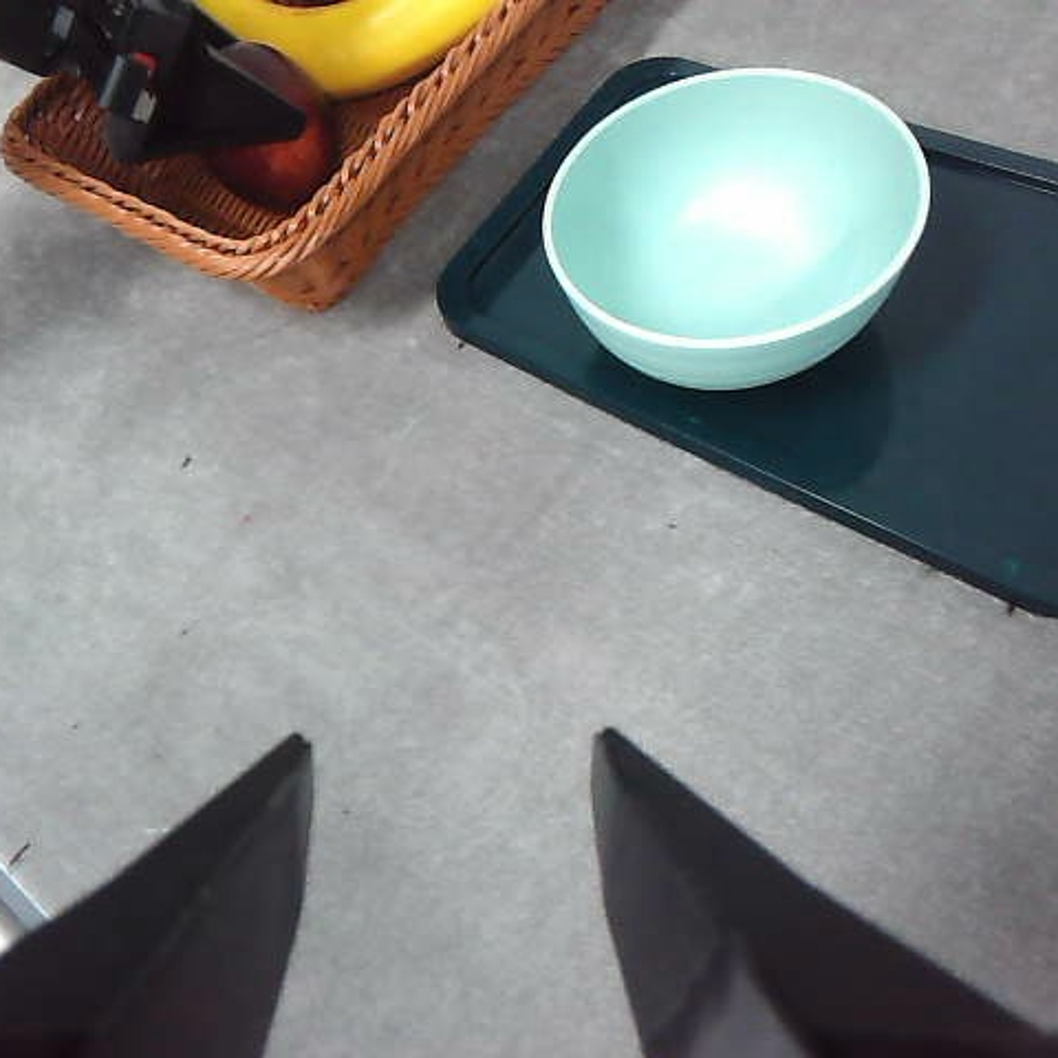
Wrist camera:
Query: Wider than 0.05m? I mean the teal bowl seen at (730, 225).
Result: yes
